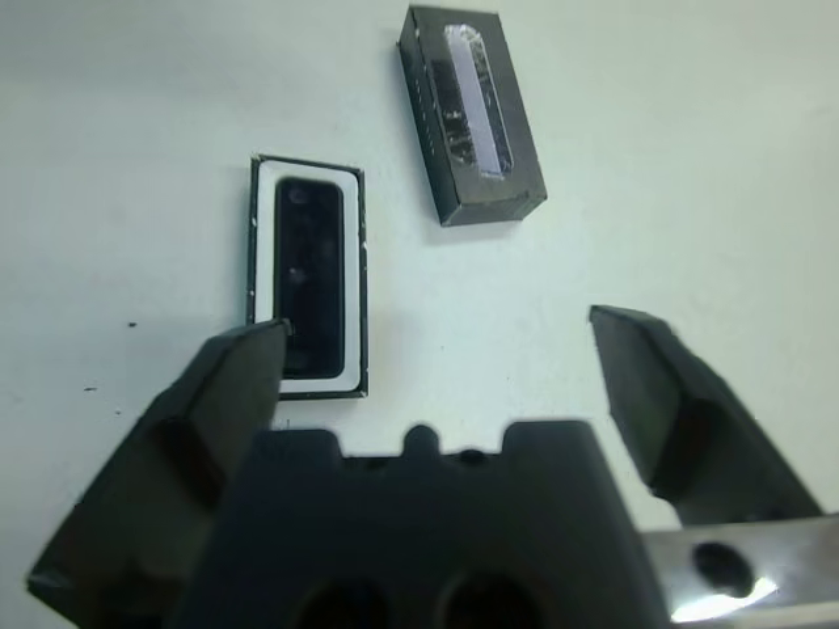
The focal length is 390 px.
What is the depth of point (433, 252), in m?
0.210
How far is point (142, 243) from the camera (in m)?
0.167
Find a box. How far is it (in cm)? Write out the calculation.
Position in the image: (264, 262)
Edges: (305, 159), (308, 397)
Apparent size = sqrt((308 - 305)^2 + (397 - 159)^2) = 238 px
Real size: about 10.5 cm
Distance from the camera = focal length * real size / apparent size = 390 * 10.5 / 238 = 17.2 cm
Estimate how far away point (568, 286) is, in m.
0.234
